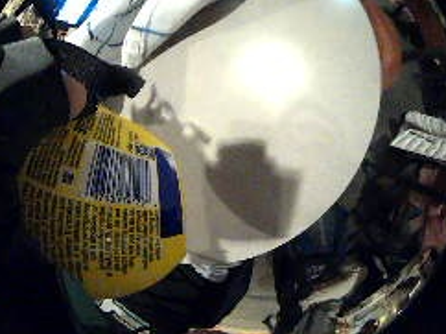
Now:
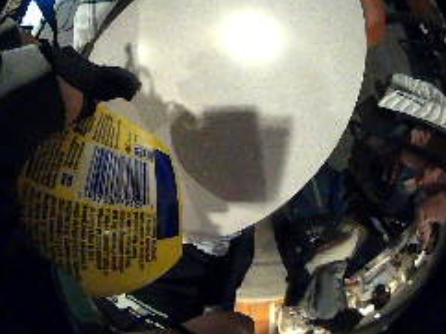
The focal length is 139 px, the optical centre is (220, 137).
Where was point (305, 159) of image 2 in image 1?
[314, 200]
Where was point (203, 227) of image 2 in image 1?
[210, 250]
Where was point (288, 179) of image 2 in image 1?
[296, 217]
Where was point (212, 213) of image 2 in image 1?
[222, 239]
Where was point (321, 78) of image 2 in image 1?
[335, 127]
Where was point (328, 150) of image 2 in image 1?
[338, 192]
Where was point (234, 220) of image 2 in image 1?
[242, 248]
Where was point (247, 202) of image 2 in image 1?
[256, 233]
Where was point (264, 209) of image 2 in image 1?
[270, 241]
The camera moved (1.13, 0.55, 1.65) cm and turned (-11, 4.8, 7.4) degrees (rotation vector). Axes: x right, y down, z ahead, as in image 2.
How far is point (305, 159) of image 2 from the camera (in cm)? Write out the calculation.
In image 1: (314, 200)
Lens distortion: too large to triangulate
Depth by eye ≈ 11.8 cm
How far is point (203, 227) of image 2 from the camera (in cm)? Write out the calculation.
In image 1: (210, 250)
Lens distortion: too large to triangulate
Depth by eye ≈ 17.2 cm
